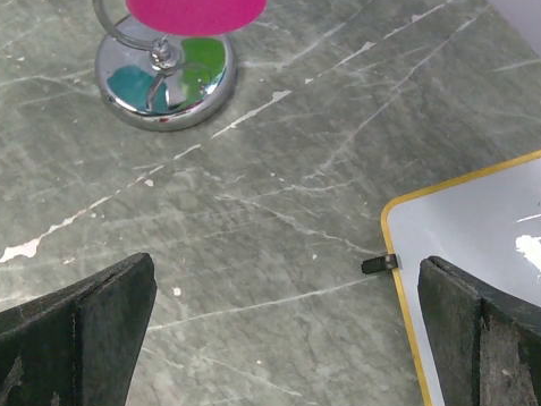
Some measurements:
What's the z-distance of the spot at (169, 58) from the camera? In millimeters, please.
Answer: 465 mm
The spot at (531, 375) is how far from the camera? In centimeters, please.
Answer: 7.7 cm
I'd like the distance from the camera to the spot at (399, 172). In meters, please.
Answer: 0.450 m
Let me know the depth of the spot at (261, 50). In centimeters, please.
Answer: 49.9 cm
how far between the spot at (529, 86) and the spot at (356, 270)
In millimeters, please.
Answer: 294 mm
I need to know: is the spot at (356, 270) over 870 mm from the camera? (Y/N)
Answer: N
